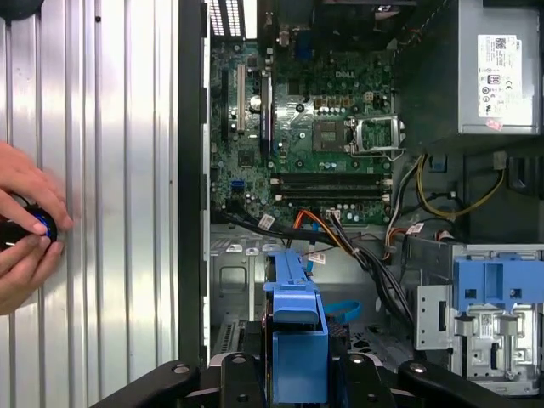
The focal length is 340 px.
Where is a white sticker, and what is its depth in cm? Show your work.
Location: (499, 51)
Edges: (499, 35), (499, 117)
Size in pixels = 117 − 35 = 82 px
True size ≈ 7.8 cm
Distance from the camera = focal length × true size / size in pixels = 340 × 7.8 / 82 = 32.3 cm
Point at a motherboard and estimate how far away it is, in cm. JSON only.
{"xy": [321, 156], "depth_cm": 45.2}
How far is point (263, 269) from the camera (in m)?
0.461
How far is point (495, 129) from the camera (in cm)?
31.6
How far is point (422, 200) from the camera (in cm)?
42.8
